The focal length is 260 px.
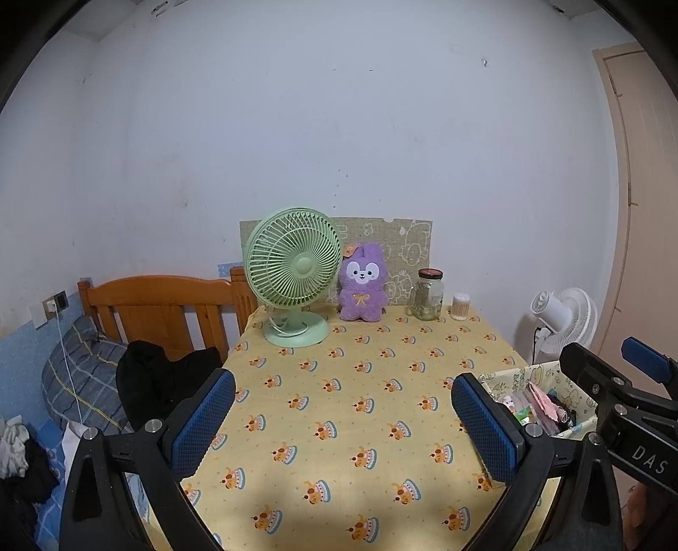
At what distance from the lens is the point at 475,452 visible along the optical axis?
312 mm

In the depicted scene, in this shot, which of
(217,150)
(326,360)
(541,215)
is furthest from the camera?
(541,215)

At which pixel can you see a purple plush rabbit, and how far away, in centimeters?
[362,283], 72.1 centimeters

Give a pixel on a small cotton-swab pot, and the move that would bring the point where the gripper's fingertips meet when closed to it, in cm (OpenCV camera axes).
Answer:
(460, 306), offset (35.7, -0.4, 59.7)

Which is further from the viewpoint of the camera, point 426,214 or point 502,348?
point 426,214

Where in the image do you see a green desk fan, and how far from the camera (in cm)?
[293, 276], 51.2 cm

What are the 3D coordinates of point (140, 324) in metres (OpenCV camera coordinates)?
(-0.832, 0.118, 0.842)

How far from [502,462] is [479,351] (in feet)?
1.97

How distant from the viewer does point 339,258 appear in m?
0.58

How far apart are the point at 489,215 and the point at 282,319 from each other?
2.409 ft

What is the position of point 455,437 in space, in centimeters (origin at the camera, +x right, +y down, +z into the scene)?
(18.3, 22.7, 34.7)

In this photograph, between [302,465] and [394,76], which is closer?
[302,465]

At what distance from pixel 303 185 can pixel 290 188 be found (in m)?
0.04

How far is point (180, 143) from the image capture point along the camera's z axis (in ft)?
2.10

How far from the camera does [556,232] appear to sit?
75.4 cm

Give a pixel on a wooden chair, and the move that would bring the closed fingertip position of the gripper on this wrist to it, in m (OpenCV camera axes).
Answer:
[161,305], offset (-0.678, -0.001, 0.681)

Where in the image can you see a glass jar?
(426, 293)

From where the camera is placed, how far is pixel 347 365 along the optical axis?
552 millimetres

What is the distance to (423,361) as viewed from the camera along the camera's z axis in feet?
1.81

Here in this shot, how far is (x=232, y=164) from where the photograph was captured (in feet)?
2.24

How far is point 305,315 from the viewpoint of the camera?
733 millimetres

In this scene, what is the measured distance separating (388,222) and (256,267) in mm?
444
